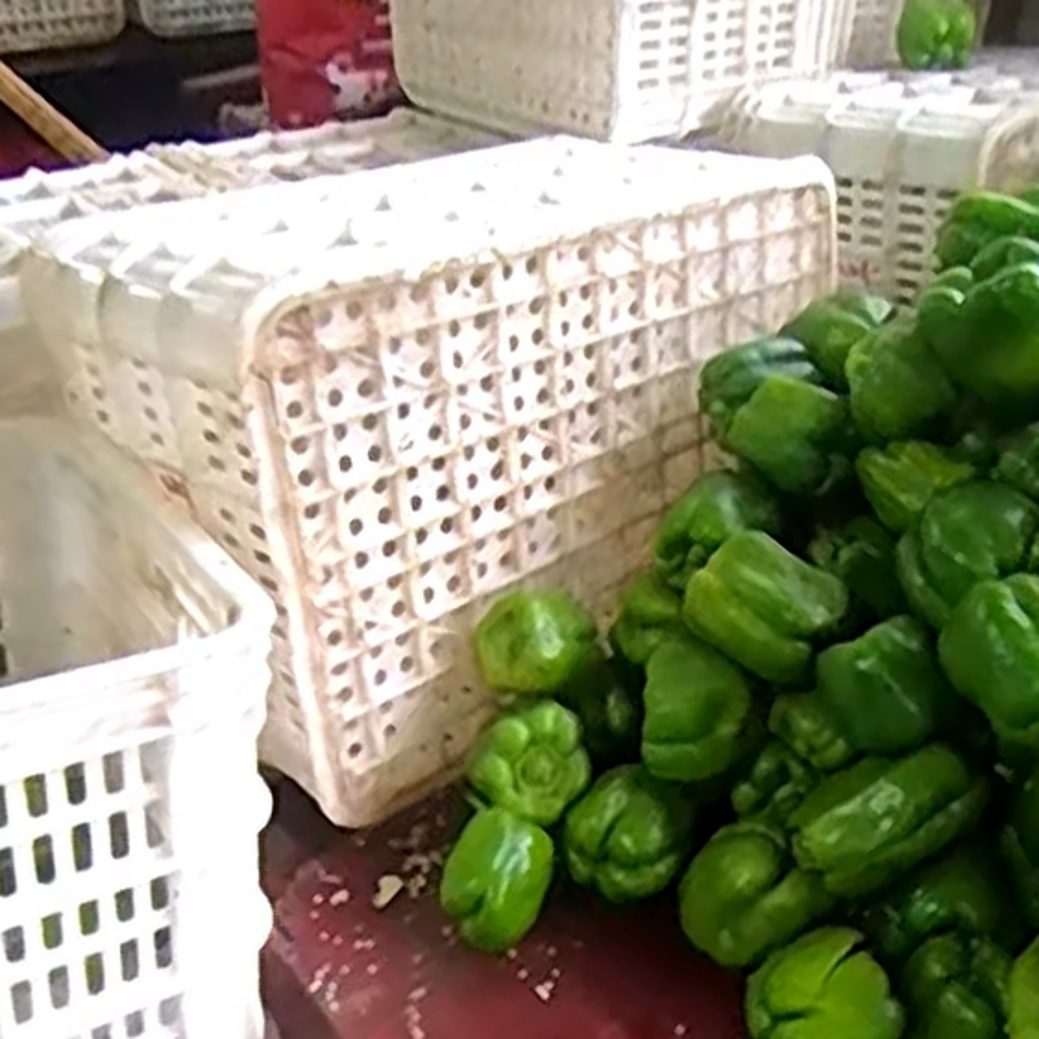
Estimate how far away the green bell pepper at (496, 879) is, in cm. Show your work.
Opposite edges: (529, 820), (466, 944)
Physical span ≈ 7.6 cm
Apparent span = √((529 - 466)² + (944 - 820)²) = 139 px
Focal length ≈ 1200 px
Depth = focal length × physical span / apparent span = 1200 × 7.6 / 139 = 65.6 cm
